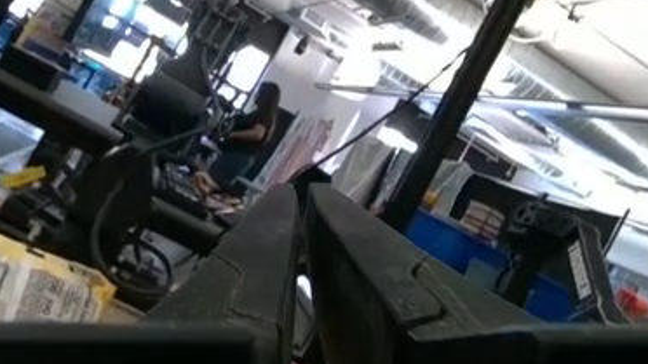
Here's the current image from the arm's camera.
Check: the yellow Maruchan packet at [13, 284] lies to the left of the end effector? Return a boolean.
True
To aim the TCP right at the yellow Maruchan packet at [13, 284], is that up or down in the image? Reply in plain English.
The gripper, to aim squarely at the yellow Maruchan packet at [13, 284], must move in the image down.
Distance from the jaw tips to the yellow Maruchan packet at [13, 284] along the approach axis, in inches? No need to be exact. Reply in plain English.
The along-axis distance from the fingertips to the yellow Maruchan packet at [13, 284] works out to 8 in.
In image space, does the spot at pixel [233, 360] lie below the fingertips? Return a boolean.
True.
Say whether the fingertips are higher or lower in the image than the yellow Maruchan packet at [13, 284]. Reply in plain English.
In the image, the fingertips appear higher than the yellow Maruchan packet at [13, 284].
